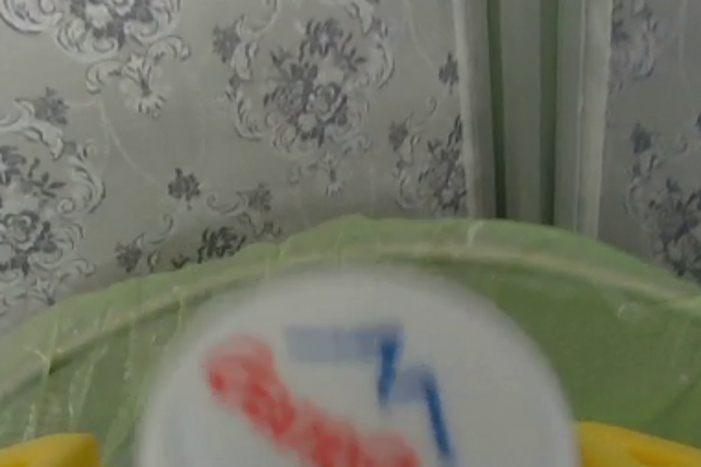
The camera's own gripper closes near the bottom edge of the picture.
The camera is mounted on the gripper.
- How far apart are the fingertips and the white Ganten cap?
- Looks like 0.3 in.
